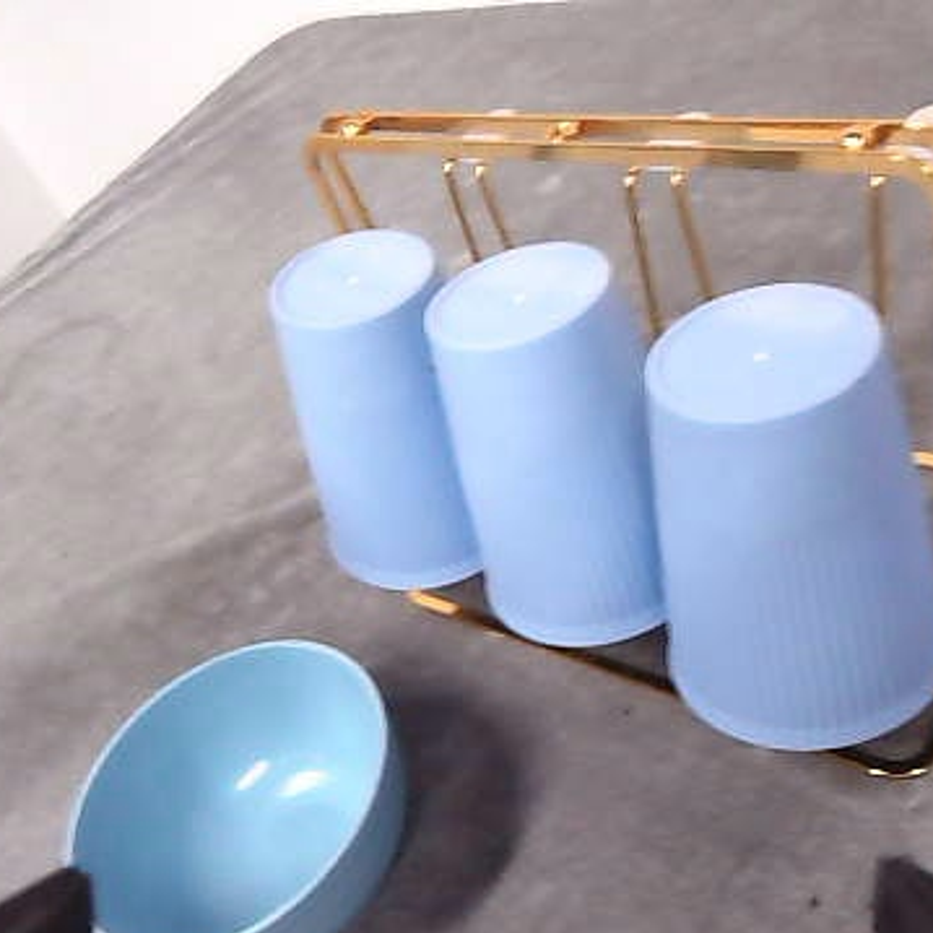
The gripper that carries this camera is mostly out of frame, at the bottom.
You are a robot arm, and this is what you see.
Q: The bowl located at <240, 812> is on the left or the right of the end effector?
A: left
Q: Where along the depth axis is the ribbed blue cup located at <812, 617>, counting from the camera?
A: about 30.0 centimeters
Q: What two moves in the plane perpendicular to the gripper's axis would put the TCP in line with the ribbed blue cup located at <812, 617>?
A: 8.4 centimeters right, 3.6 centimeters down
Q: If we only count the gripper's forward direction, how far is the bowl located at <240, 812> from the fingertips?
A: about 27.8 centimeters
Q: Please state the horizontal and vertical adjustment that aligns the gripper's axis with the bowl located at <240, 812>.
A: 9.1 centimeters left, 15.3 centimeters down
